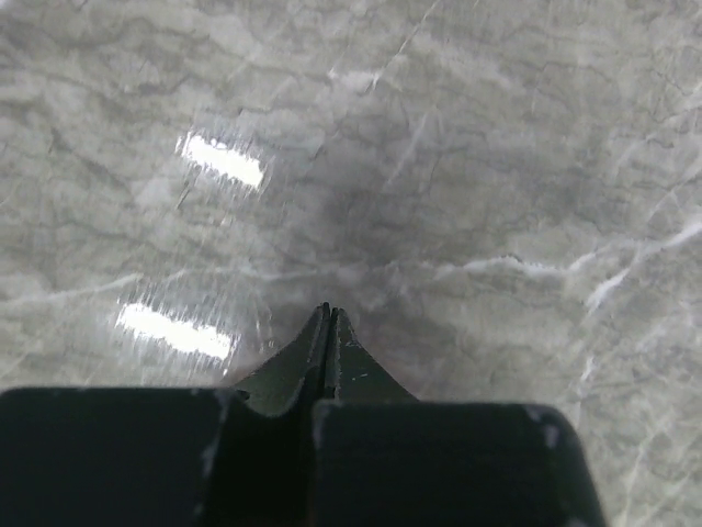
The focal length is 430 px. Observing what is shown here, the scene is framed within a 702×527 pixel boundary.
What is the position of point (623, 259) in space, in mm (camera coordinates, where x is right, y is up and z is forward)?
(107, 3, 166)

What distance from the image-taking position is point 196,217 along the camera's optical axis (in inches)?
5.73

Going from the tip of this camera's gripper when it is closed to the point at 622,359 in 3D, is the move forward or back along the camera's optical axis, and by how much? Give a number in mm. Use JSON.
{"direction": "forward", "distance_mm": 25}

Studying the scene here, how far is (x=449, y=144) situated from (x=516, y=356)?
8.6 cm

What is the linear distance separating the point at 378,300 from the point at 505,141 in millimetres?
73

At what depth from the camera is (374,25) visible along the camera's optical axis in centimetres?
14.0

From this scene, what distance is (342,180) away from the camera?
14.9 cm

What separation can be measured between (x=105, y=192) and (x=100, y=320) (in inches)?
1.73

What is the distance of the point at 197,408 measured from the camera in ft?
0.109

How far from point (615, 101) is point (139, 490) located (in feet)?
0.600

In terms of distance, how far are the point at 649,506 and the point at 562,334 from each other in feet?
0.316

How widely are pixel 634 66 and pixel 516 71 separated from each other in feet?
0.147

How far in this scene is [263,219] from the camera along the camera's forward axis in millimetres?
148

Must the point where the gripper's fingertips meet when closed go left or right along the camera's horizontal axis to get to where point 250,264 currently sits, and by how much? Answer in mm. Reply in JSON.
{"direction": "left", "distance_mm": 29}

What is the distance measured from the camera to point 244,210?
0.147 metres

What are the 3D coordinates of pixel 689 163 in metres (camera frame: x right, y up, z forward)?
(0.129, 0.039, 0.161)

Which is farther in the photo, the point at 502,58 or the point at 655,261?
the point at 655,261

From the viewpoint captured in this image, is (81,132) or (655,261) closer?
(81,132)

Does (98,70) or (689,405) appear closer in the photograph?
(98,70)

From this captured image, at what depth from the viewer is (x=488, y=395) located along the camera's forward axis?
17.0 cm

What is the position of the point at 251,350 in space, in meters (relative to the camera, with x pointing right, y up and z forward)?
(-0.036, -0.031, 0.156)

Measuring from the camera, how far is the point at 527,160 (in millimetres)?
154

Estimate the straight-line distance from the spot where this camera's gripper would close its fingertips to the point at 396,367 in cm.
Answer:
3.5

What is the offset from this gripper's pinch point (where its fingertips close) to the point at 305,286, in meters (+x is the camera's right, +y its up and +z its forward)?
(-0.010, 0.011, 0.005)

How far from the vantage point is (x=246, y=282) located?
0.151 m
